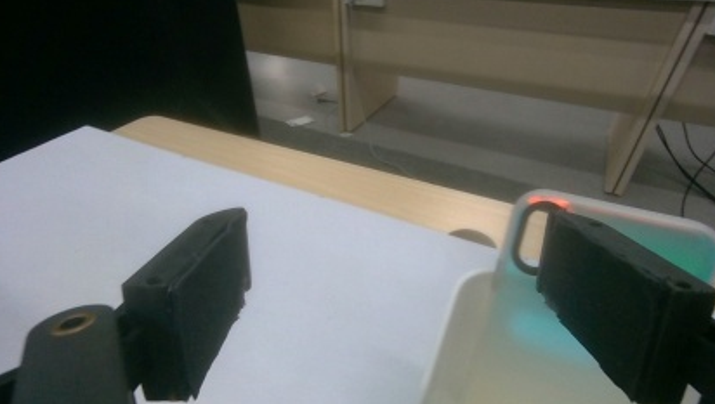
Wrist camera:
In this photo, of the surface at (x=117, y=200) and the surface at (x=349, y=32), the one closer to the camera is the surface at (x=117, y=200).
A straight line from the surface at (x=321, y=312) to the surface at (x=349, y=32) would be 1.6m long.
Looking at the surface at (x=321, y=312) and the surface at (x=176, y=349), what sits nearer the lens is the surface at (x=176, y=349).
The depth at the surface at (x=469, y=115) is 2.0m.
